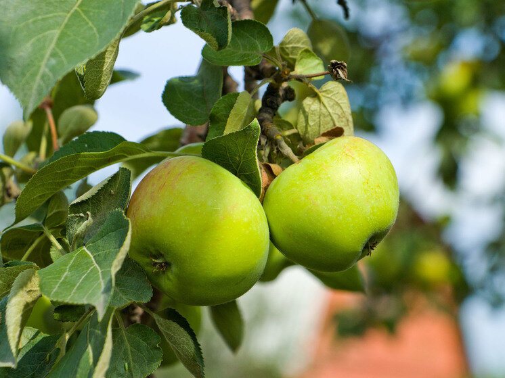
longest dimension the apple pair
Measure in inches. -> 5.4 inches
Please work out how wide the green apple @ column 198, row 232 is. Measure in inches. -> 2.9 inches
